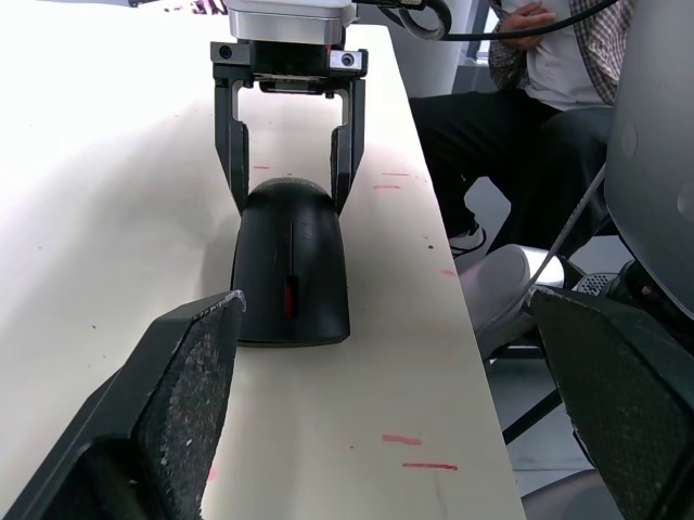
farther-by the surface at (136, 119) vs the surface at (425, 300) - 150 millimeters.
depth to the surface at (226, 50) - 216 millimeters.
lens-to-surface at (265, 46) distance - 208 millimeters.
